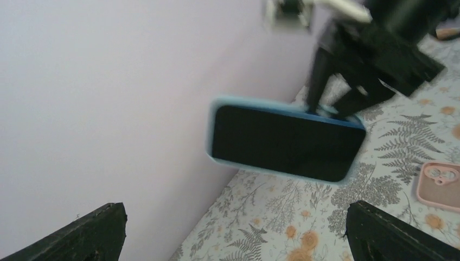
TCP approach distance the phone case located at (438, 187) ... 22.5 centimeters
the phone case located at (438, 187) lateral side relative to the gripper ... Right
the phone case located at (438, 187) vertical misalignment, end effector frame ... Down by 16.4 centimeters
